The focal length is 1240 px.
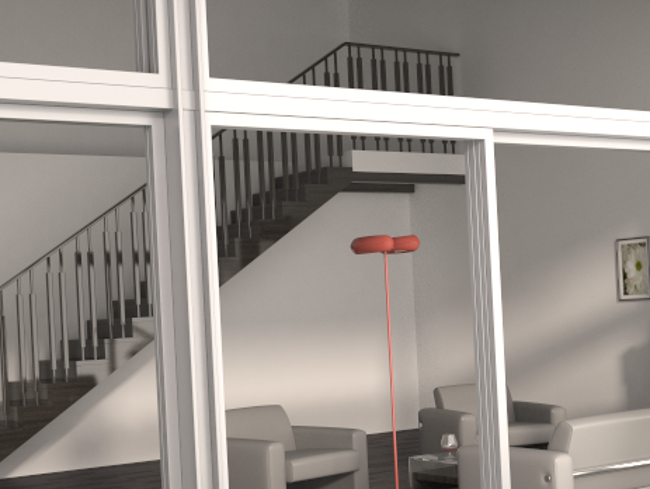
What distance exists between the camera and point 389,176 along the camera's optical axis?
12.9 m

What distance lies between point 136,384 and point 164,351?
735cm

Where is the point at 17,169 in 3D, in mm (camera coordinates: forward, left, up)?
(11681, 2864, 695)

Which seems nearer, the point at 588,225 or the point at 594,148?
the point at 594,148

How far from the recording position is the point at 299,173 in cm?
1286

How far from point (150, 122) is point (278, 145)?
31.2 ft

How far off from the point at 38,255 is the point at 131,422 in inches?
73.3

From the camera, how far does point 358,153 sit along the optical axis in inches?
499

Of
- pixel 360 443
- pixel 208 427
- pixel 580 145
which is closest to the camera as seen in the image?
pixel 208 427

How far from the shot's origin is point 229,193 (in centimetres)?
1295

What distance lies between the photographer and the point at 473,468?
286 inches

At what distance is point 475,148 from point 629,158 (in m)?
5.94

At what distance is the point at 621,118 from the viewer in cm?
650

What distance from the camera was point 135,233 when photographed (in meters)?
11.2

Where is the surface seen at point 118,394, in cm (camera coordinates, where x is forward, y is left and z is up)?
(1208, 201, -146)

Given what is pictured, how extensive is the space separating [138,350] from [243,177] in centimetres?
265

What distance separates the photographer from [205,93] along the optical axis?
510 cm

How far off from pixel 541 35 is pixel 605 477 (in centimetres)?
644

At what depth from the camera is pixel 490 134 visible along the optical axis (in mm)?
5984

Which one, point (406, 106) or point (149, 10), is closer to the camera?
point (149, 10)

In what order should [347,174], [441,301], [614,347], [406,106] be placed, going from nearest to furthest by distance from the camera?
[406,106], [614,347], [347,174], [441,301]

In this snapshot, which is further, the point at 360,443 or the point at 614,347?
the point at 614,347

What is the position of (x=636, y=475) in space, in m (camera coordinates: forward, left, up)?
(7.24, -1.84, -1.36)
